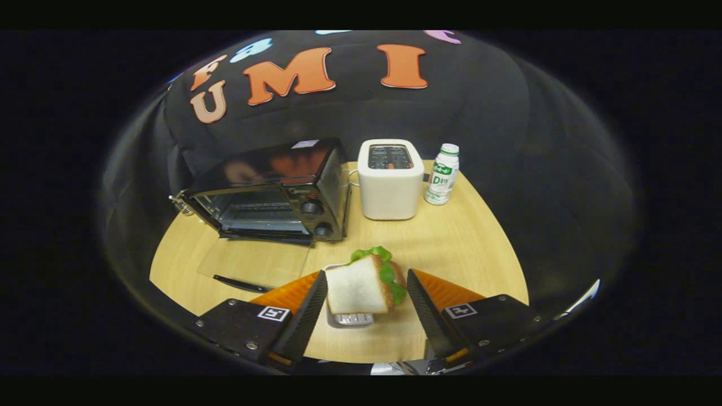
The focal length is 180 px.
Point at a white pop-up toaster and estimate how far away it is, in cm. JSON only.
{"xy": [390, 185], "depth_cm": 31.5}
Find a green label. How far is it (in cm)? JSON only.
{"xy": [443, 168], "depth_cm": 34.6}
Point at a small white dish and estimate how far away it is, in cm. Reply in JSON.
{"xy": [351, 320], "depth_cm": 24.1}
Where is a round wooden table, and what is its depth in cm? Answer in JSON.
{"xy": [469, 243], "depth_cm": 33.6}
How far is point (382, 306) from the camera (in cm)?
17.8
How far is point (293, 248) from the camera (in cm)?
36.0
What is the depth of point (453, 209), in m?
0.413
